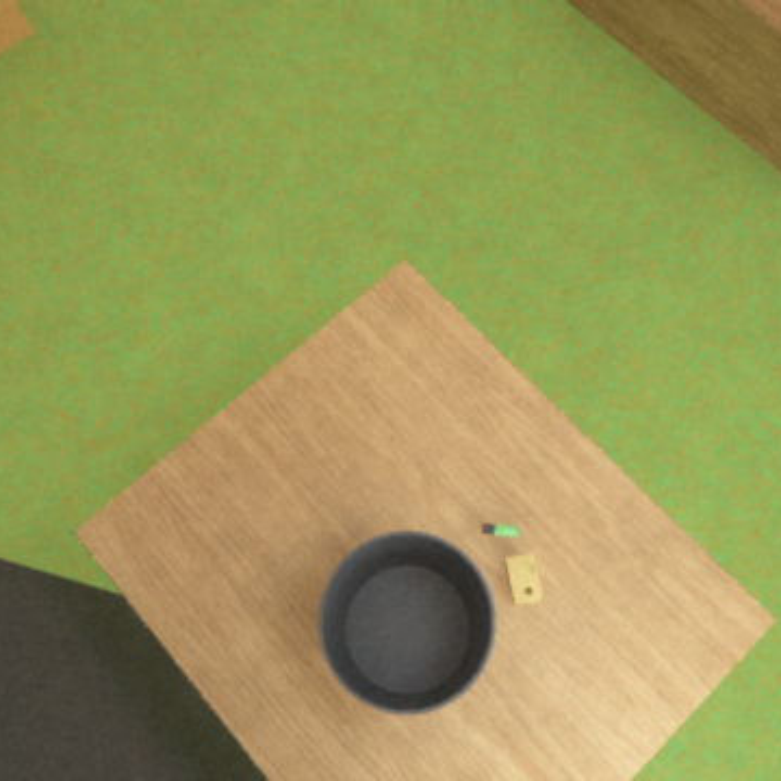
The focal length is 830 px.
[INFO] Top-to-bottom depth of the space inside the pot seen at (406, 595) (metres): 0.17
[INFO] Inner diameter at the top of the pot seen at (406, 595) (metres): 0.20
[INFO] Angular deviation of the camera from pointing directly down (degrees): 19
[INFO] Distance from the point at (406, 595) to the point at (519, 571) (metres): 0.16
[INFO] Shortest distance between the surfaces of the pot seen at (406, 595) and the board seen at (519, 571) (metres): 0.06
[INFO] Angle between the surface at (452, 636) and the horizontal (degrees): 0
